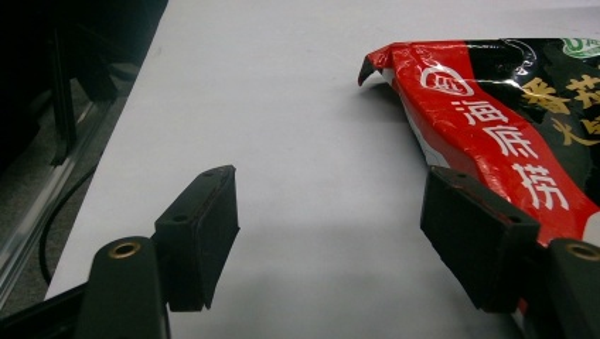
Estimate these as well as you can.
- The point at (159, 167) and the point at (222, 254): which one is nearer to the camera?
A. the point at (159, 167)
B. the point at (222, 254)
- B
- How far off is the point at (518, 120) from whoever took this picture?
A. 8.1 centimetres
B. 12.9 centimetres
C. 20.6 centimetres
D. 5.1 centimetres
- B
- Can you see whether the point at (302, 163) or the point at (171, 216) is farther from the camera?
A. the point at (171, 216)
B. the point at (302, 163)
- B
